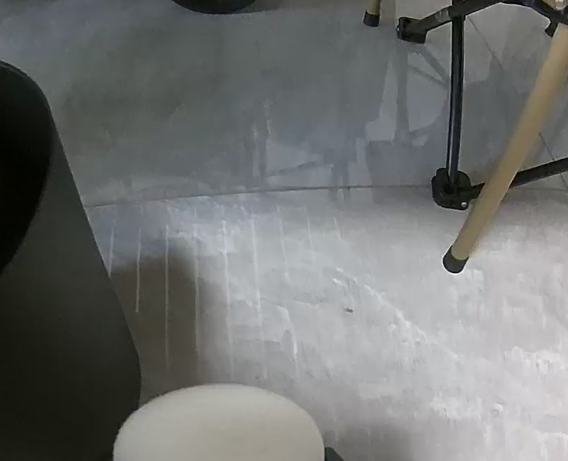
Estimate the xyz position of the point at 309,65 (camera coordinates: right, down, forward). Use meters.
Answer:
(0.037, -0.224, 0.691)

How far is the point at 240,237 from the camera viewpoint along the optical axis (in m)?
0.53

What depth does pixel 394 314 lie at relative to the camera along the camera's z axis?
1.606ft

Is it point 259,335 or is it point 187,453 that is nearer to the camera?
point 187,453

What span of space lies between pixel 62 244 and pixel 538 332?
18.22 inches

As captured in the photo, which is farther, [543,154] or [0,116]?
[543,154]

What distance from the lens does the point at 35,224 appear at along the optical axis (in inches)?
7.32

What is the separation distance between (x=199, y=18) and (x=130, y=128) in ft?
0.81

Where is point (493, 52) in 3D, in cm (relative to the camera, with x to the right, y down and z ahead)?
(33.3, -29.4, 76.4)

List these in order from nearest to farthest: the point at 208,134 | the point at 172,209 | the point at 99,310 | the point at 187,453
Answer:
the point at 187,453 < the point at 99,310 < the point at 172,209 < the point at 208,134

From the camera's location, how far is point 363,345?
0.47 m

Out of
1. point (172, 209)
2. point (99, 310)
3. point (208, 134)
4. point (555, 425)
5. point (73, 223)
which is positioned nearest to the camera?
point (73, 223)

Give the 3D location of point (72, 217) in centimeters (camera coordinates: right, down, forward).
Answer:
(-9.6, -0.8, 22.8)

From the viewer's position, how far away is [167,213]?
537 mm

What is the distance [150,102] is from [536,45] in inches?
25.44

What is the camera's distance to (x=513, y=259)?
1.768 ft

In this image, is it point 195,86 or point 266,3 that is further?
point 266,3

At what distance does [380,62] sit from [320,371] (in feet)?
1.50

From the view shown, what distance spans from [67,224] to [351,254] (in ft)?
1.13

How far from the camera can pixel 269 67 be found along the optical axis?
68.3cm

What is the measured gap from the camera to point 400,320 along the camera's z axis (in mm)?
486

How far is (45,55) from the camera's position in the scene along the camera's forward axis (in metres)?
0.69
